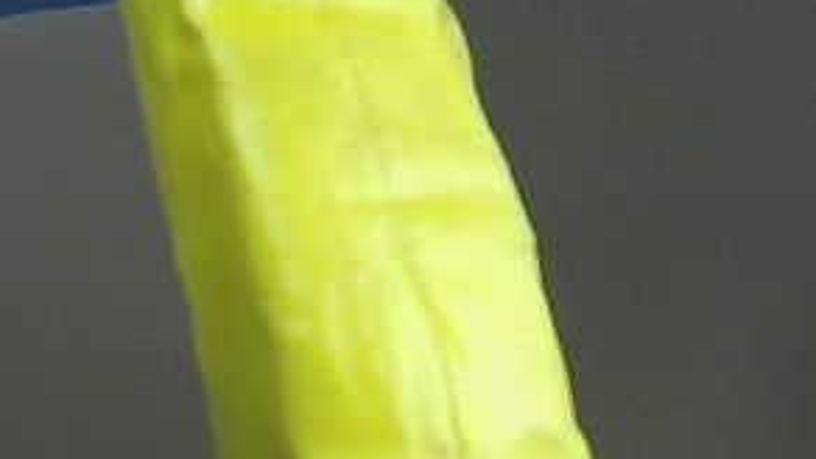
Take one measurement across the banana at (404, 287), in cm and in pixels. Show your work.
Real span ≈ 3.8 cm
Opposite edges: (196, 329), (536, 262)
Span in pixels = √((536 − 196)² + (329 − 262)²) = 347 px
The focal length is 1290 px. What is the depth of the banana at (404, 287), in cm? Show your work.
Distance = focal length × real span / span in pixels = 1290 × 3.8 / 347 = 14.1 cm
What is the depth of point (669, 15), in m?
0.368
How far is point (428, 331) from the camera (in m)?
0.133
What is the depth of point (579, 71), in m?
0.377
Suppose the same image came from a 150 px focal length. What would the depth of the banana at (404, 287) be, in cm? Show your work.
Distance = focal length × real span / span in pixels = 150 × 3.8 / 347 = 1.6 cm
